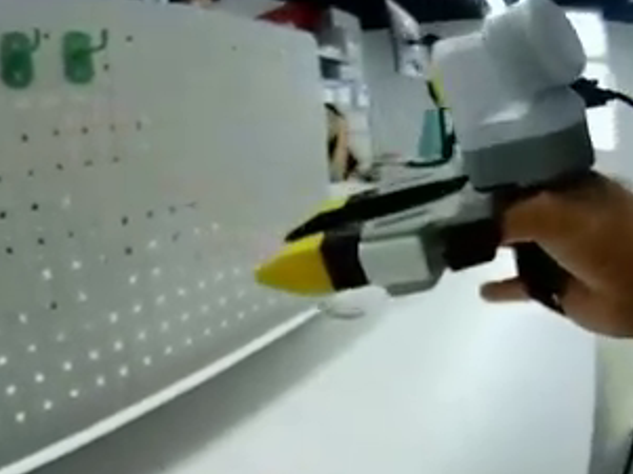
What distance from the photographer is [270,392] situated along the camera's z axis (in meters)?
0.410

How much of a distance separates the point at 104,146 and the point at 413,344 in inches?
15.35

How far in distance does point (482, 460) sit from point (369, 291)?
38.9 cm

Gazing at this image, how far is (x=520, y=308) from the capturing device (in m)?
0.599

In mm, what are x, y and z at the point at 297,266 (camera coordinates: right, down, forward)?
(-9, 15, 224)

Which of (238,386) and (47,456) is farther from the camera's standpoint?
(238,386)

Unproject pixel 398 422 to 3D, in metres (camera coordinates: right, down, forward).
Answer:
(0.078, 0.154, 0.360)

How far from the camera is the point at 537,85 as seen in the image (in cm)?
16.0

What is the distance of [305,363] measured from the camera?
1.539 ft

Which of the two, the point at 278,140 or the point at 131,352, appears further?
the point at 278,140

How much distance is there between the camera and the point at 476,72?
0.169 metres

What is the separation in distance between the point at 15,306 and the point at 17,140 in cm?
12.1

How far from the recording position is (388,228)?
0.669 ft

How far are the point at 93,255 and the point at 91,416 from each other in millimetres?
139

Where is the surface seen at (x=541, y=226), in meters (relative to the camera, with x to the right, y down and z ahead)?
(0.098, -0.007, 0.175)

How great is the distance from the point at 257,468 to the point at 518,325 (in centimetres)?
40.0

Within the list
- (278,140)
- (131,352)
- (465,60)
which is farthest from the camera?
(278,140)

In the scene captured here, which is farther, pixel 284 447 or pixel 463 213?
pixel 284 447

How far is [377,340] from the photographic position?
1.705 feet

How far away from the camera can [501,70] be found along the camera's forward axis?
16.4 centimetres

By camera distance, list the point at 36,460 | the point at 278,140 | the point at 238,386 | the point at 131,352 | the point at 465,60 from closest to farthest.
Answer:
the point at 465,60
the point at 36,460
the point at 131,352
the point at 238,386
the point at 278,140

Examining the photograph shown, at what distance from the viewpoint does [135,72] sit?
0.335 m

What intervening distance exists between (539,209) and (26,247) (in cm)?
31.2
